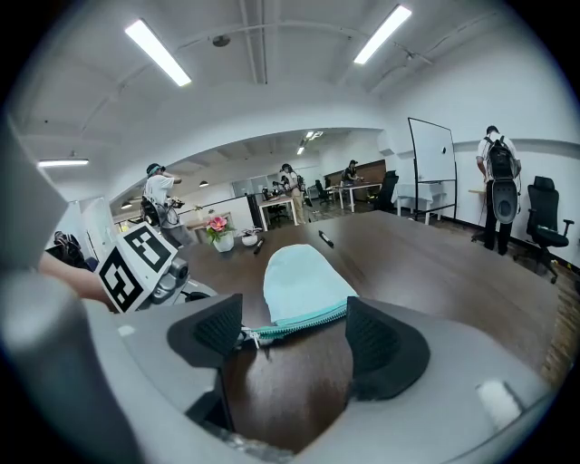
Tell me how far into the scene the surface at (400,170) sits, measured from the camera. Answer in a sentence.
In camera coordinates, the surface at (400,170) has a depth of 2545 mm.

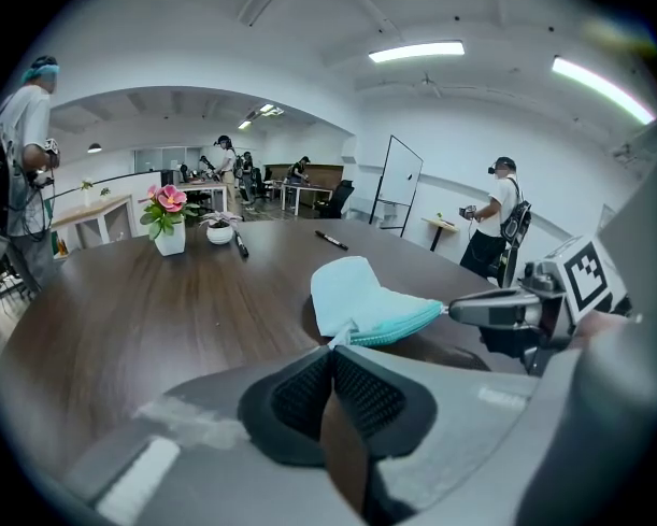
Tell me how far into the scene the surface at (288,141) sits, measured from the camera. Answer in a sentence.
In camera coordinates, the surface at (288,141) has a depth of 4573 mm.

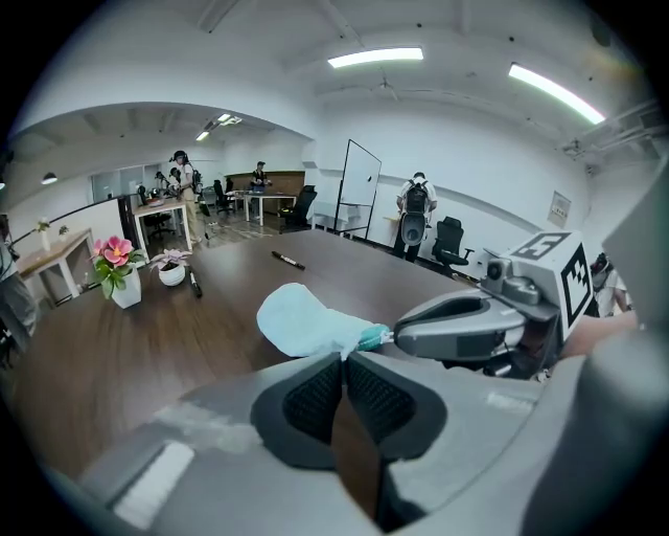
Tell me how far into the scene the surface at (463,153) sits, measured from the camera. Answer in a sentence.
In camera coordinates, the surface at (463,153) has a depth of 1800 mm.

